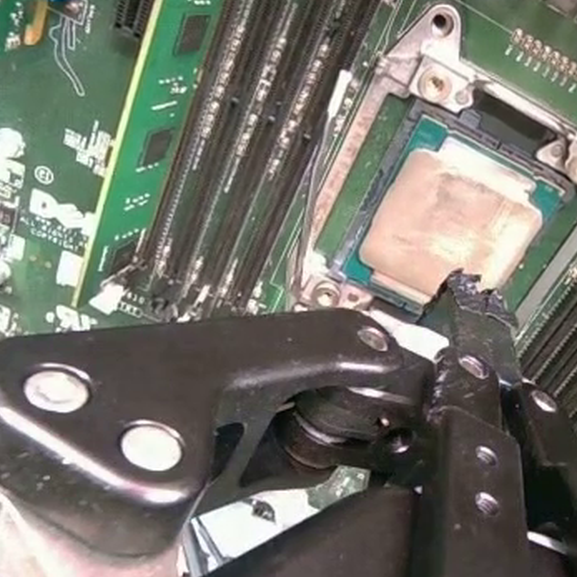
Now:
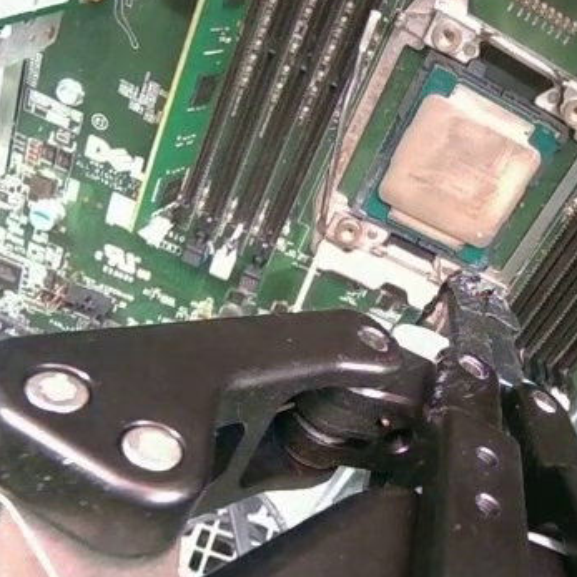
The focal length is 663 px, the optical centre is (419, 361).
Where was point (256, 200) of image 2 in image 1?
[223, 260]
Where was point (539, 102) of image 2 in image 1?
[541, 156]
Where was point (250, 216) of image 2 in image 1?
[216, 278]
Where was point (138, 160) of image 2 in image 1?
[89, 216]
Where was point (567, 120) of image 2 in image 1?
[573, 176]
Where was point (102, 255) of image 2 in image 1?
[54, 316]
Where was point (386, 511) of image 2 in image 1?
on the gripper
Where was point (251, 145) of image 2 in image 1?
[216, 200]
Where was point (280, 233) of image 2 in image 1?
[250, 295]
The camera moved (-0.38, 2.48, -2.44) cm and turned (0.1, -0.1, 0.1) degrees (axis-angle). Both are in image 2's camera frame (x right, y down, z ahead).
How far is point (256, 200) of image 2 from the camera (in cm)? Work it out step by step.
In image 1: (223, 260)
Lens distortion: small
Corrected for the turn = (223, 260) rotated by (-0.1, 0.1, -0.1) degrees = (224, 262)
Disparity in y = 262 - 200 = 62 px
Pixels from centre = 262 - 361 = -99 px
Depth = (focal length · move down - pixels from centre · move ahead) / disparity = (663 · 2.48 - (-99) · (-2.44)) / 62 = (1644.24 - 241.56) / 62 = 1402.68 / 62 = 22.6 cm
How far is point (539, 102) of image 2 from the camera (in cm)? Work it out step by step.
In image 1: (541, 156)
Lens distortion: small
Corrected for the turn = (541, 156) rotated by (-0.1, 0.1, -0.1) degrees = (542, 157)
Disparity in y = 157 - 102 = 55 px
Pixels from centre = 157 - 361 = -204 px
Depth = (focal length · move down - pixels from centre · move ahead) / disparity = (663 · 2.48 - (-204) · (-2.44)) / 55 = (1644.24 - 497.76) / 55 = 1146.48 / 55 = 20.8 cm
